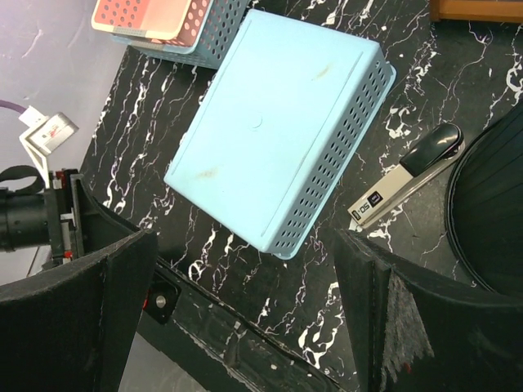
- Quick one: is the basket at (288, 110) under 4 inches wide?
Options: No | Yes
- No
